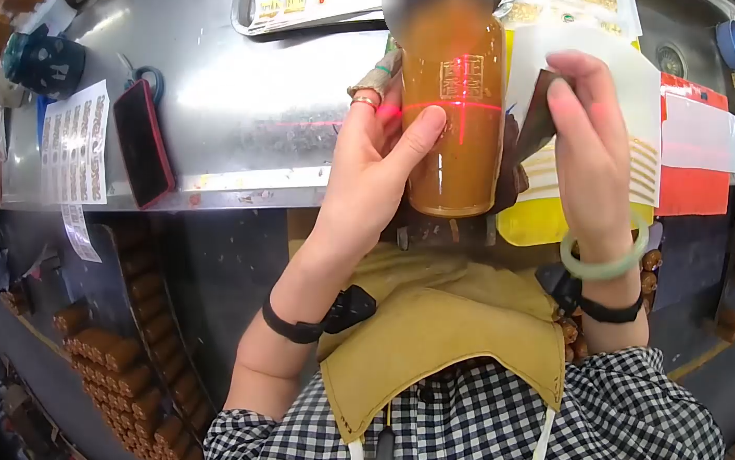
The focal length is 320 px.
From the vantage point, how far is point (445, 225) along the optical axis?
1.100ft

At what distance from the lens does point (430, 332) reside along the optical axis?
0.21 m

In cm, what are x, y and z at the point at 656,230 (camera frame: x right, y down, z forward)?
(87.4, 3.6, 68.9)

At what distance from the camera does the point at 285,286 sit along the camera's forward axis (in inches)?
10.19

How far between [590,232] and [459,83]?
5.29 inches

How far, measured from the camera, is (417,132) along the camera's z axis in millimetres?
204

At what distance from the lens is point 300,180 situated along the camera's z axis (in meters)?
0.36

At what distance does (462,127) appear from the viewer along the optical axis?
0.21 metres

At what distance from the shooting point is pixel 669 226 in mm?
836

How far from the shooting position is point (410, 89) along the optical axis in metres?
0.23

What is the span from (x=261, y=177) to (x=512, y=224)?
29.1 cm

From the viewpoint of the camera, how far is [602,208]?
15.6 cm

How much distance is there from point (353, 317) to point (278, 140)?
0.21 m

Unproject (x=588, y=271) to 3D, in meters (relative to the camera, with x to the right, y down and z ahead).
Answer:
(0.159, 0.036, 0.194)

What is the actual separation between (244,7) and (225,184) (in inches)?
8.78

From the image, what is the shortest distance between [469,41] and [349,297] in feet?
0.84

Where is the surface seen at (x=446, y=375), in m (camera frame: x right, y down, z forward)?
(0.059, 0.120, 0.237)
